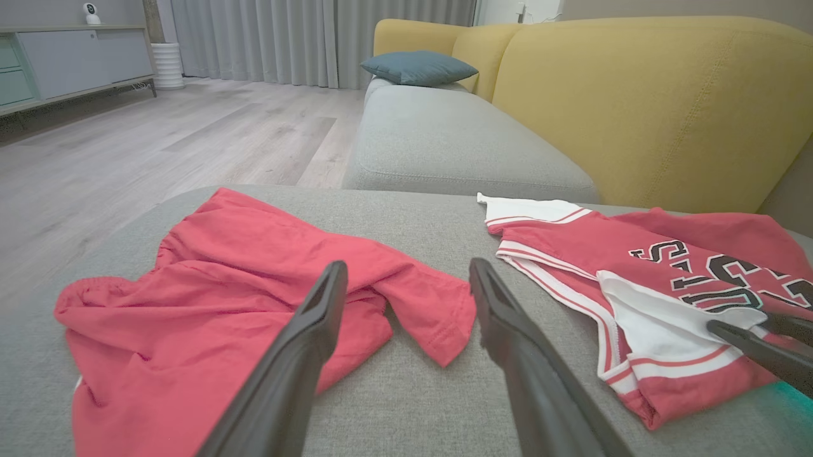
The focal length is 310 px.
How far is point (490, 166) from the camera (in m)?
0.657
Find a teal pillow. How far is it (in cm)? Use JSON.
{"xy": [427, 68], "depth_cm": 154.8}
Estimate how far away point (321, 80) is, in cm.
334.2
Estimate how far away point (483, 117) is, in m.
1.008
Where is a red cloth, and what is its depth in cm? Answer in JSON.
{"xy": [170, 334], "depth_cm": 20.2}
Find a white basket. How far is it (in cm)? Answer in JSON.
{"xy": [167, 78], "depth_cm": 257.9}
